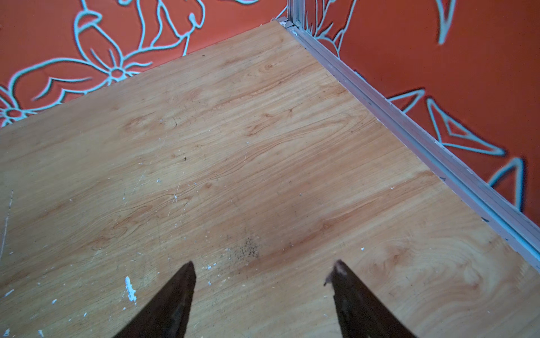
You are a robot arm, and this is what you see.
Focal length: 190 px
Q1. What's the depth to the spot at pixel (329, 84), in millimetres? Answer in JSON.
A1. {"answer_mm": 328}

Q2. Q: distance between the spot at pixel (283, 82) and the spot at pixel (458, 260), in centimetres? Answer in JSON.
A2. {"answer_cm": 32.0}

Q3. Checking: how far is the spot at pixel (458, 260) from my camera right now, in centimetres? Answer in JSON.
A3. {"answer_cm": 18.3}

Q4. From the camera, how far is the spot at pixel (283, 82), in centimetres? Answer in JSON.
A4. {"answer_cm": 34.8}

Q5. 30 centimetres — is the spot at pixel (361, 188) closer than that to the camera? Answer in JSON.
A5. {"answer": true}

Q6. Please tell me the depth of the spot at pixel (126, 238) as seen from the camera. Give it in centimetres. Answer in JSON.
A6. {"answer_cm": 24.1}

